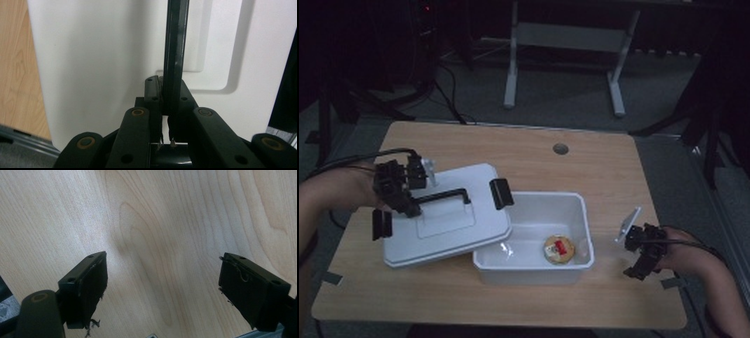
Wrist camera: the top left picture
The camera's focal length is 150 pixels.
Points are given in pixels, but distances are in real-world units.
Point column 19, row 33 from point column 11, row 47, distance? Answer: Around 3.1cm.
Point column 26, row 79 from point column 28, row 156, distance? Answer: Around 103.0cm.
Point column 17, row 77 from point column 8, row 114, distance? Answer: Around 8.5cm.
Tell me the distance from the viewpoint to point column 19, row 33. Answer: Around 27.4cm.
